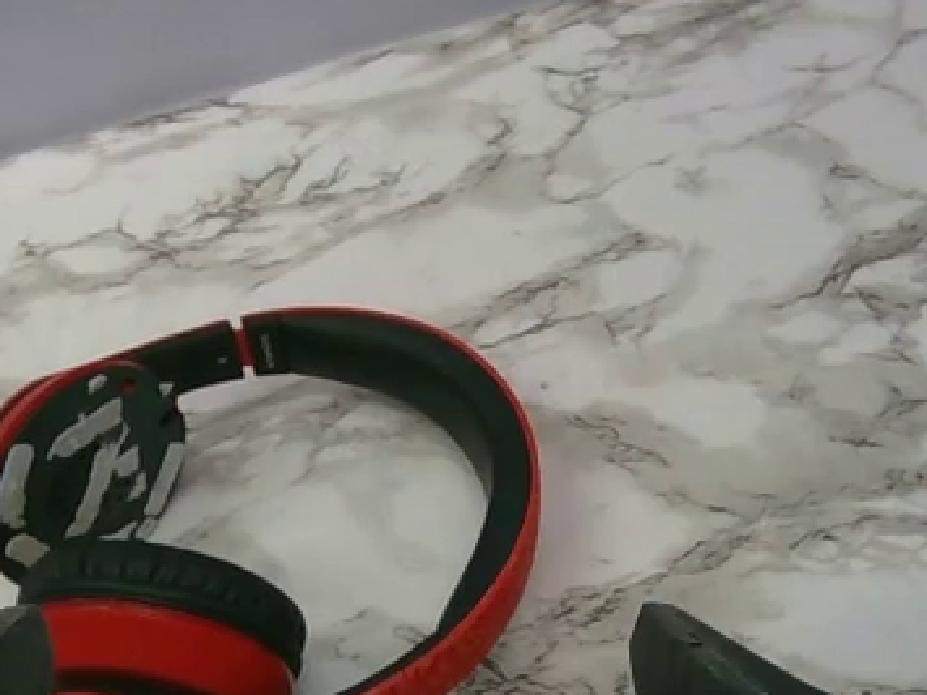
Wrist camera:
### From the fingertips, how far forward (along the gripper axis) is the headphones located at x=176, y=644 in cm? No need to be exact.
7 centimeters

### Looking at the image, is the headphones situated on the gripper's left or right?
left

